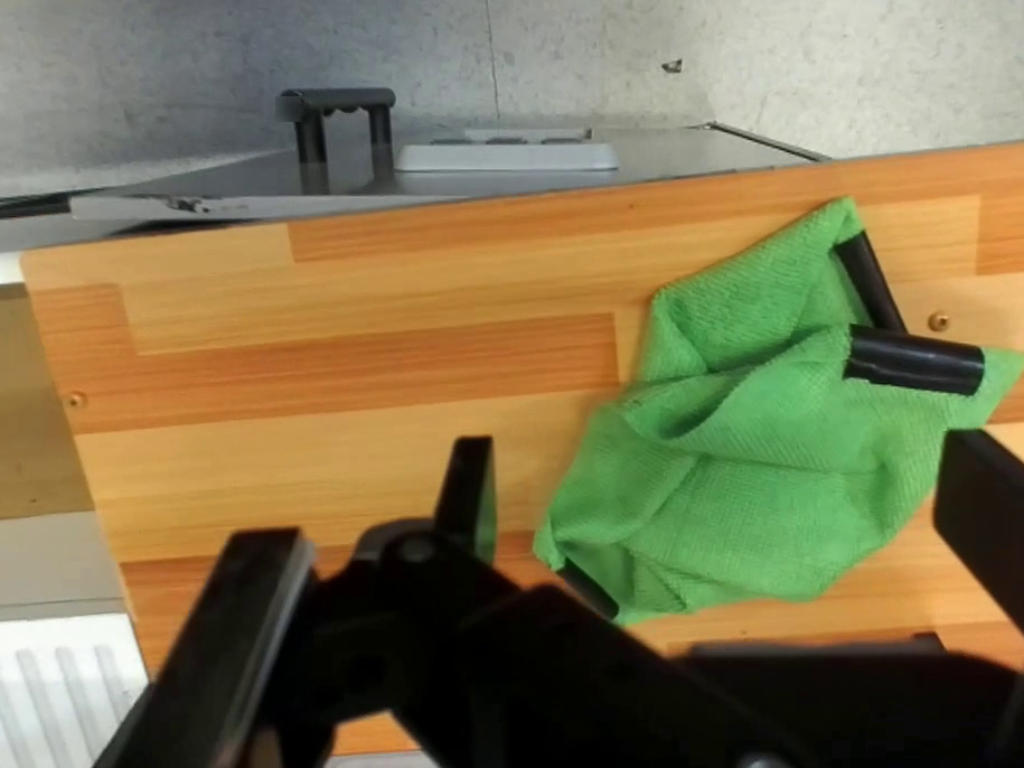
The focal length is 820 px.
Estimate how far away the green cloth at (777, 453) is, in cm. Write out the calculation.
Physical span ≈ 13.2 cm
Opposite edges: (643, 334), (883, 547)
Span in pixels = √((883 - 643)² + (547 - 334)²) = 321 px
Distance = focal length · physical span / span in pixels = 820 · 13.2 / 321 = 33.7 cm
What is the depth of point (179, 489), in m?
0.35
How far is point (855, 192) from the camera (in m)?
0.31
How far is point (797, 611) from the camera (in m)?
0.36
